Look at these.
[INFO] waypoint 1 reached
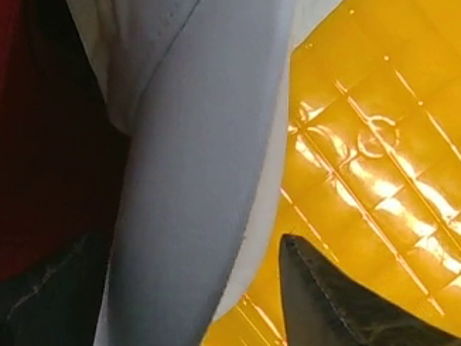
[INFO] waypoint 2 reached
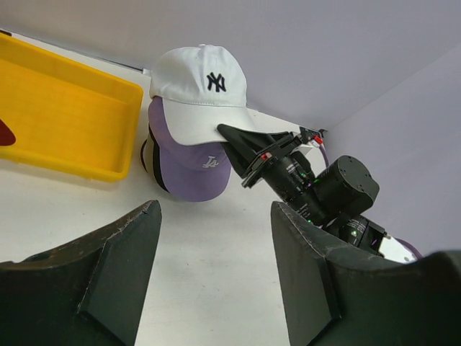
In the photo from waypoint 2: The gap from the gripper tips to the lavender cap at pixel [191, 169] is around 419mm.
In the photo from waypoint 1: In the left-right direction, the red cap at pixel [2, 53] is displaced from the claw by 35mm left.
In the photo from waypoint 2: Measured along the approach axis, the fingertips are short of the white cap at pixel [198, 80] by 337mm.
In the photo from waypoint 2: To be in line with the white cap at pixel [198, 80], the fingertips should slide 41mm left.
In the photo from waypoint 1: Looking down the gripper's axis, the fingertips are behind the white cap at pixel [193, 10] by 21mm.
